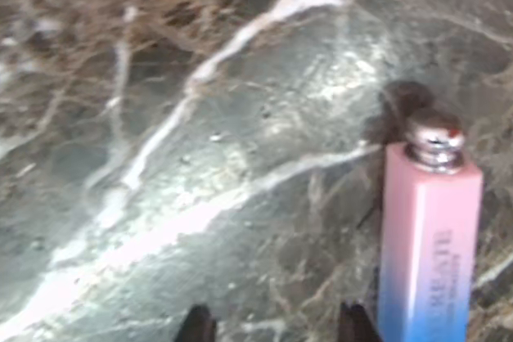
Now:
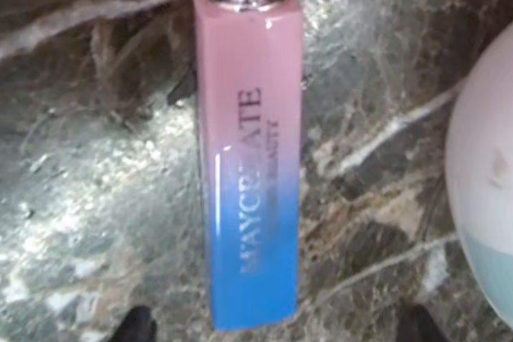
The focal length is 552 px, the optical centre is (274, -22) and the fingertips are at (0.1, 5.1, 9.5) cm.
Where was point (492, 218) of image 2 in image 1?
out of view
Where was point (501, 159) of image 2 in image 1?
out of view
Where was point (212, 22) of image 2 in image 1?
[412, 180]
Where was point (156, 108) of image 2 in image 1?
[348, 234]
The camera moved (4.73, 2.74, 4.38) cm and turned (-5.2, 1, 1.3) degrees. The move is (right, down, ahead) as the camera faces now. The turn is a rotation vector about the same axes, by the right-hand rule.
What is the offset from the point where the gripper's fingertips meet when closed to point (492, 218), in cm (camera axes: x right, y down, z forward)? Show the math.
Same point in image 1: out of view, so can't triangulate
Depth by eye ≈ 12.1 cm
Right of the camera ≈ 4.8 cm
Down from the camera ≈ 4.9 cm
Offset = (right, down, depth) - fingertips = (4.8, 4.9, 12.1) - (0.1, 5.1, 9.5) = (4.7, -0.2, 2.6) cm
Between the fingers? no
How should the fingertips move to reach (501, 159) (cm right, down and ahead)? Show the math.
Same point in image 1: out of view, so can't triangulate
Depth by eye ≈ 11.8 cm
Right of the camera ≈ 4.9 cm
Down from the camera ≈ 3.6 cm
Offset = (right, down, depth) - fingertips = (4.9, 3.6, 11.8) - (0.1, 5.1, 9.5) = (4.8, -1.5, 2.3) cm
Between the fingers? no
